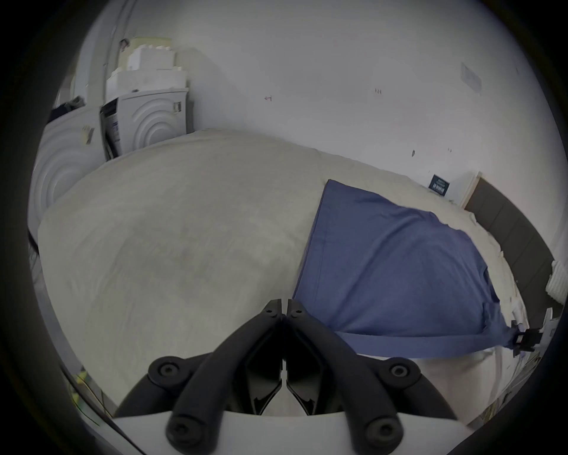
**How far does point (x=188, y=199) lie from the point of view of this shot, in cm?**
32.6 cm.

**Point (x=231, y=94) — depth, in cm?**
87.4 cm.

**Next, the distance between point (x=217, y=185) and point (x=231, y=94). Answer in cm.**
96.3 cm.

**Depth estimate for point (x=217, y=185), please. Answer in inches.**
15.1 in.

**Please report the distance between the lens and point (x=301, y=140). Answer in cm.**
97.2 cm.

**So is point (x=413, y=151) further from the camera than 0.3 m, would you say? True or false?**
True.

